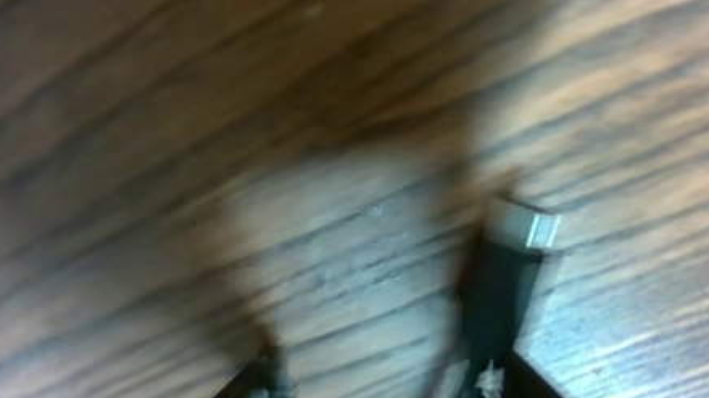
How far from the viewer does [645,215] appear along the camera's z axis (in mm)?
85

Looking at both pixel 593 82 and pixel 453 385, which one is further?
pixel 453 385

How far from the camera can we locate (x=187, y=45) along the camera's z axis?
6.5cm

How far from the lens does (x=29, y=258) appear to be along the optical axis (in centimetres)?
8.2

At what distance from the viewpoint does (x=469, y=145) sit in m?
0.075

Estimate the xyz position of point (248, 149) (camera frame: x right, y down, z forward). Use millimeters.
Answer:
(-14, -7, 73)

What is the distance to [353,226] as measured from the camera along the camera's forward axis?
8.2cm

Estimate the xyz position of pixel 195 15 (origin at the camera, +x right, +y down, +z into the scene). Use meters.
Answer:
(-0.019, -0.022, 0.063)

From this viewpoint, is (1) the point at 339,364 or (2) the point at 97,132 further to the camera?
(1) the point at 339,364

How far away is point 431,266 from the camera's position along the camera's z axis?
8.8cm

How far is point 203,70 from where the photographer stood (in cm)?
6.7

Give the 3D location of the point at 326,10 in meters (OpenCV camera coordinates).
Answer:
(-0.003, -0.023, 0.063)

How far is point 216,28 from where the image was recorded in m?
0.064

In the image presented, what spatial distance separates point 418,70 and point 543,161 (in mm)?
25

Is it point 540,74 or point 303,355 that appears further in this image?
point 303,355

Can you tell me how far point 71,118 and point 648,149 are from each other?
82 millimetres

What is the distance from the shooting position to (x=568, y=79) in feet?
0.231

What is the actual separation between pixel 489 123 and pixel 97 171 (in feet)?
0.179

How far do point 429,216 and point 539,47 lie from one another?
0.099 feet
